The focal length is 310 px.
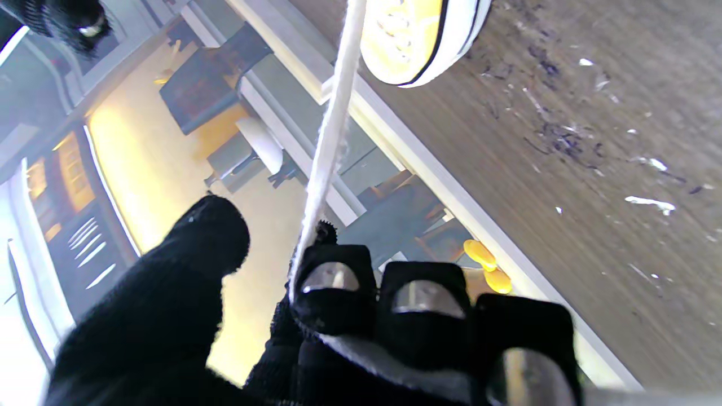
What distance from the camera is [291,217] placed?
21.35 inches

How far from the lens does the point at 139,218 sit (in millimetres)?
627

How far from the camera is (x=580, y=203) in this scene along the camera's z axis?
0.222 metres

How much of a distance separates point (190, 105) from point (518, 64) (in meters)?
0.645

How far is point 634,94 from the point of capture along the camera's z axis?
132mm

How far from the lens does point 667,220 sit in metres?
0.161

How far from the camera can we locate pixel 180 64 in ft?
2.188

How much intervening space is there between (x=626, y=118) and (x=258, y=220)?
0.513m

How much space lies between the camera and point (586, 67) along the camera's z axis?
0.470 ft

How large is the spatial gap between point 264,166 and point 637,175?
1.704 ft

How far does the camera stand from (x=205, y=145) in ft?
2.011

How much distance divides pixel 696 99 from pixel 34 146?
43.86 inches

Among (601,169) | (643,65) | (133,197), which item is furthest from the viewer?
(133,197)

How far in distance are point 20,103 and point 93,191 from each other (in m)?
0.399

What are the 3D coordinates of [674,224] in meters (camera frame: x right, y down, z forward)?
(0.171, 0.003, 0.159)

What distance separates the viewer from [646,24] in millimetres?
109

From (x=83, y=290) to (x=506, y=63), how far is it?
2.717ft

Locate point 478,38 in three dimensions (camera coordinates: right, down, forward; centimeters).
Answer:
(8.2, -11.5, 19.4)

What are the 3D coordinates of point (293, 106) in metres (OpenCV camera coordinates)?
(-0.105, -0.209, 0.576)

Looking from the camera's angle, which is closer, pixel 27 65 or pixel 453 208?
pixel 453 208

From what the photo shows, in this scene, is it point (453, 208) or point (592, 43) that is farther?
point (453, 208)

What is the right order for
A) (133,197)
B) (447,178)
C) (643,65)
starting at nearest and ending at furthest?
(643,65)
(447,178)
(133,197)

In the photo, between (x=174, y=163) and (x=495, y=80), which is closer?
(x=495, y=80)
